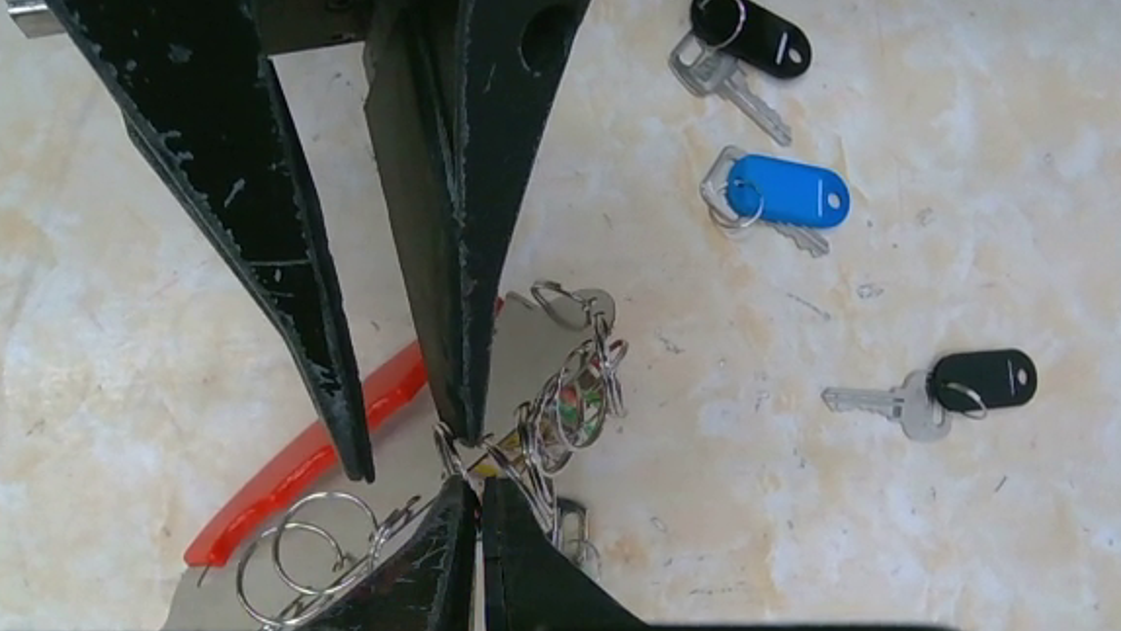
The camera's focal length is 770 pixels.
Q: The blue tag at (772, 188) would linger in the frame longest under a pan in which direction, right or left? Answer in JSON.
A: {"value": "right"}
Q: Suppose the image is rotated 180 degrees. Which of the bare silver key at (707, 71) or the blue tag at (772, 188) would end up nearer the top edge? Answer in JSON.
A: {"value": "the blue tag"}
